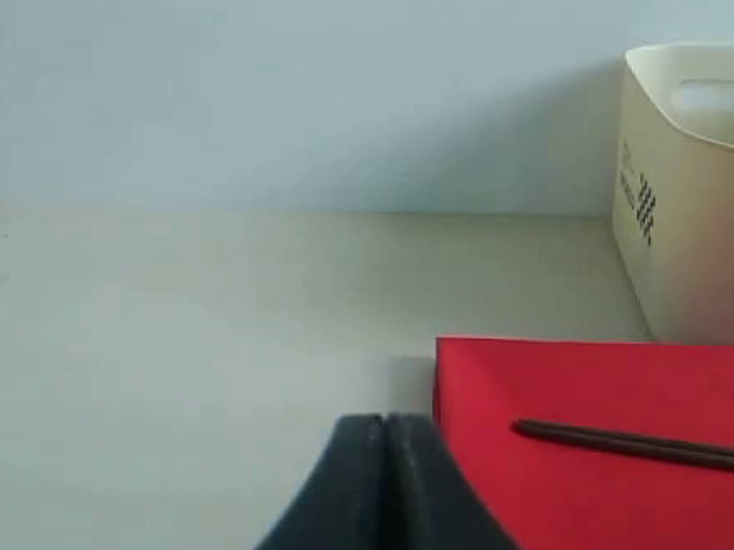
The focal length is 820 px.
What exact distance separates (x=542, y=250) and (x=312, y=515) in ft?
1.890

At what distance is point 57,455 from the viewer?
43.4 cm

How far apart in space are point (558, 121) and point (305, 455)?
1.197 feet

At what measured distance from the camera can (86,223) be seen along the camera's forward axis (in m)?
0.684

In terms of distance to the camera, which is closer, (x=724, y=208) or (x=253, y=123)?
(x=724, y=208)

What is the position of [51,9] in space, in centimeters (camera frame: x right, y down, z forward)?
(-24.3, -20.4, 64.0)

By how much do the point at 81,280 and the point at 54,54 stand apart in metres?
0.193

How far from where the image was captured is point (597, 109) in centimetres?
65.2

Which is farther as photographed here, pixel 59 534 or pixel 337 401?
pixel 337 401

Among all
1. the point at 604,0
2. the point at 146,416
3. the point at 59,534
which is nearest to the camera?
the point at 59,534

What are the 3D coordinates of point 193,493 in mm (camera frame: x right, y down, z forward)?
(-84, 106, 408)

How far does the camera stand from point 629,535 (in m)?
0.365

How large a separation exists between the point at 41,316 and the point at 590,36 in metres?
0.445

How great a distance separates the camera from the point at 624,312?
56.1cm

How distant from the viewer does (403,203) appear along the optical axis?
0.700 m

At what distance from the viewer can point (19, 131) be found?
68.9 cm

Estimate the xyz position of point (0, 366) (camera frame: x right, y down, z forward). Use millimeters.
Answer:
(-218, 54, 502)

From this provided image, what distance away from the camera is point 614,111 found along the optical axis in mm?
652

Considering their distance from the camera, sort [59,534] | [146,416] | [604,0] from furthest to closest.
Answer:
[604,0], [146,416], [59,534]

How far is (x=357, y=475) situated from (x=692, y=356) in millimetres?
423

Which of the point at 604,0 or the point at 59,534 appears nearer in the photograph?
the point at 59,534

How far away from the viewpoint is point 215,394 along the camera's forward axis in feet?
1.567

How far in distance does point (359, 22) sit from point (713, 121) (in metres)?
0.293
